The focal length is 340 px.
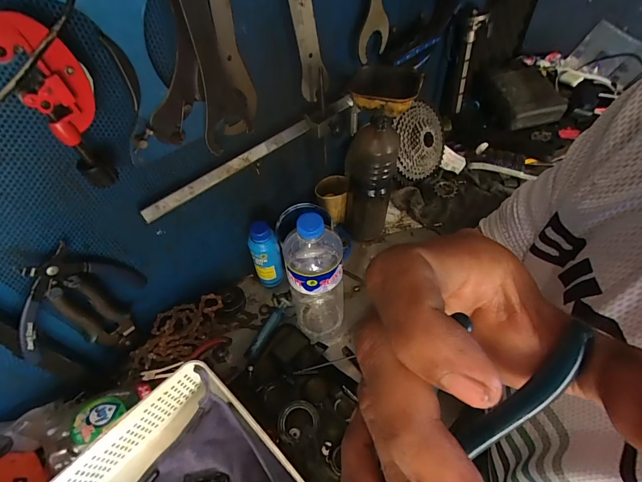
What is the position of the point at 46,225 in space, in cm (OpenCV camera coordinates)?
(-29.1, -1.7, 36.6)

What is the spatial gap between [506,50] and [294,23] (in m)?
0.733

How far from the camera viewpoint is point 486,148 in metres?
0.817

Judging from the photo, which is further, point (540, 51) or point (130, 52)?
point (540, 51)

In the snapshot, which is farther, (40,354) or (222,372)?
(222,372)

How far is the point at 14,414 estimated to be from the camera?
1.520 feet

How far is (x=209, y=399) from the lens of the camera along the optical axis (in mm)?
471

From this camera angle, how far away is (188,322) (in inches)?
22.63

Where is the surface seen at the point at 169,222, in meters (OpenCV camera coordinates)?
(-0.210, -0.025, 0.477)

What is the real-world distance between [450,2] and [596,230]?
1.657 feet

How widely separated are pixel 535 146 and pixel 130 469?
0.940 metres

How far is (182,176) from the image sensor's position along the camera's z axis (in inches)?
17.12

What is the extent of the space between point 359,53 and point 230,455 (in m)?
0.621

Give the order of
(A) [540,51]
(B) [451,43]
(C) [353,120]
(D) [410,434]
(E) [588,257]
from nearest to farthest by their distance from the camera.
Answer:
(D) [410,434]
(E) [588,257]
(C) [353,120]
(B) [451,43]
(A) [540,51]

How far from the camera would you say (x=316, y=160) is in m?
0.595

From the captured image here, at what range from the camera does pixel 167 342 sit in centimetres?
54.7

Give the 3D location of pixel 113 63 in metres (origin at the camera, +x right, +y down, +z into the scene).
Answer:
(-0.193, -0.165, 0.321)

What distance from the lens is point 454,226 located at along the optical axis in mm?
721

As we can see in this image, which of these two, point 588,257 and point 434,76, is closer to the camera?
point 588,257

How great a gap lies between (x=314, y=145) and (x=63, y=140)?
333 millimetres

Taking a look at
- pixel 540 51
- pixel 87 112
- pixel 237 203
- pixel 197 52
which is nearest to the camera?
pixel 87 112

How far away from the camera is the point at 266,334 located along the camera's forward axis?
577 millimetres

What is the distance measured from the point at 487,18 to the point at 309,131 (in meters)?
0.421
